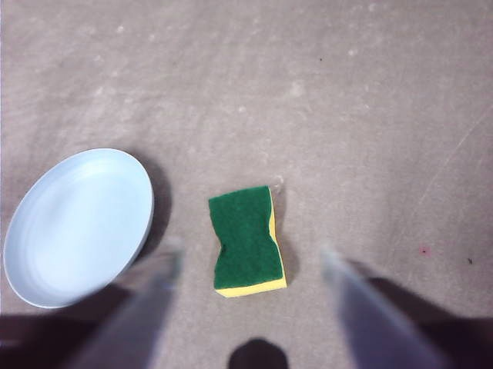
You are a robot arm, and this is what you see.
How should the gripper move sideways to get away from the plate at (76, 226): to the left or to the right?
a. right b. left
a.
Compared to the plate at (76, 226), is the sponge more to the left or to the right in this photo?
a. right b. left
a.
